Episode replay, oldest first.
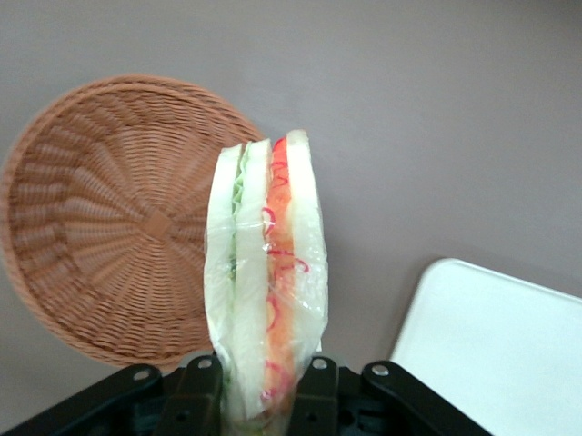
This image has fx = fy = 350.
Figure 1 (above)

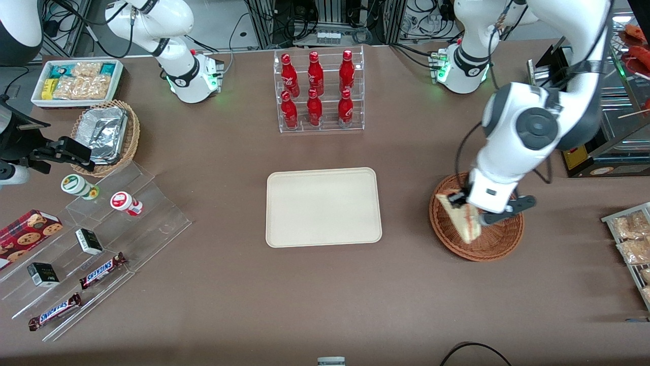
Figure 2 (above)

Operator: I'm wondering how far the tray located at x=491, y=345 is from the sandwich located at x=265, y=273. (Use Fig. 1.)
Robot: Approximately 16 in
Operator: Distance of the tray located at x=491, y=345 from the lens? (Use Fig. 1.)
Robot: Approximately 16 in
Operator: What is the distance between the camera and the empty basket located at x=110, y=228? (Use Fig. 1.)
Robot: Approximately 15 in
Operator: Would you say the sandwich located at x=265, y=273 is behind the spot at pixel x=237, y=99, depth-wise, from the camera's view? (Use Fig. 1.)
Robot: Nope
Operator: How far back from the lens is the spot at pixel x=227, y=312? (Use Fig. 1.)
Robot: Approximately 5 in
